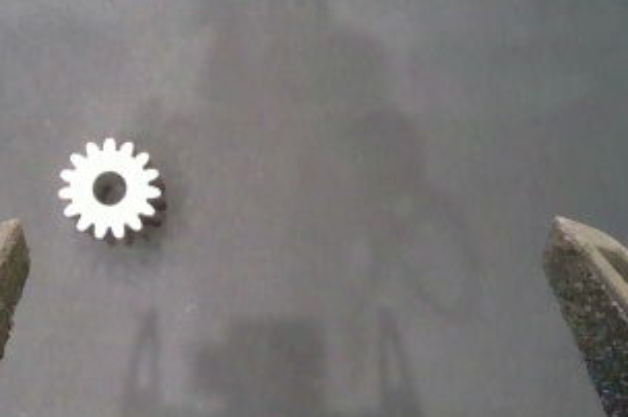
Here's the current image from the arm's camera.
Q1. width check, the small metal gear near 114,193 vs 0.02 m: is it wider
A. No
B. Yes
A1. B. Yes

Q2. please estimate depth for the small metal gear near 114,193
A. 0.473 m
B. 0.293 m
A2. B. 0.293 m

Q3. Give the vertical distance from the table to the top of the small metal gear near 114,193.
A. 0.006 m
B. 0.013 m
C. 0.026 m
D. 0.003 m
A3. C. 0.026 m

